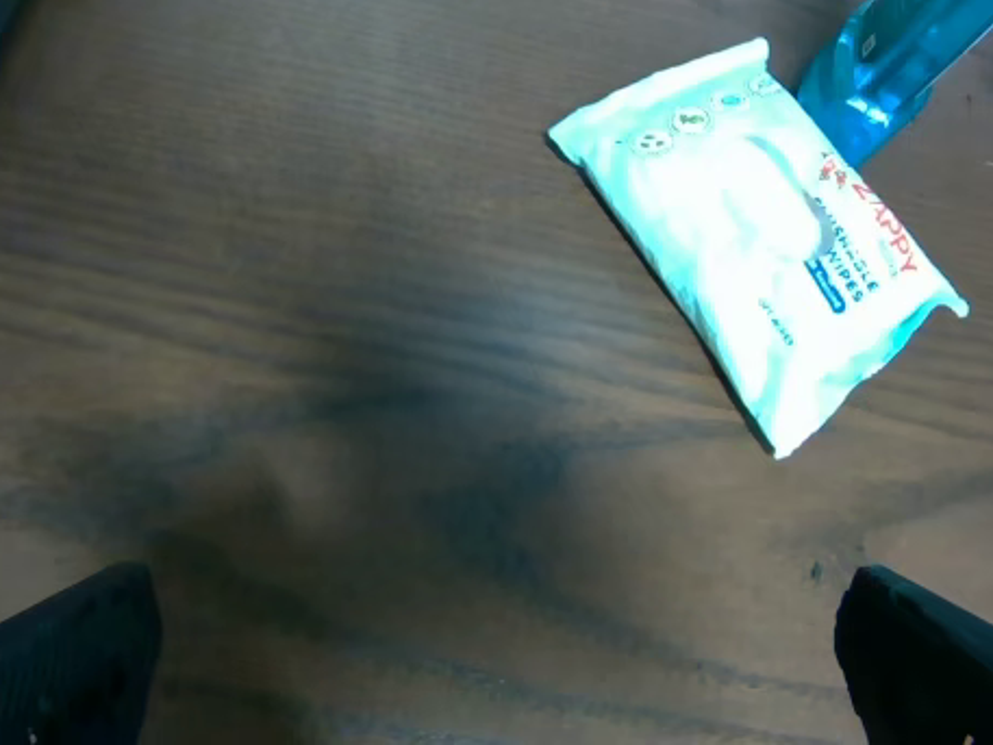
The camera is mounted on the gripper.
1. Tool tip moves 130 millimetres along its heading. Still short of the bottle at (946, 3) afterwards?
Yes
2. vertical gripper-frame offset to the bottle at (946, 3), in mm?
Up by 75 millimetres
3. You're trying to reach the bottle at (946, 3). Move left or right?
Right
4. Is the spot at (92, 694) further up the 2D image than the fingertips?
No
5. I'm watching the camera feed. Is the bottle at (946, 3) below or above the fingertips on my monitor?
Above
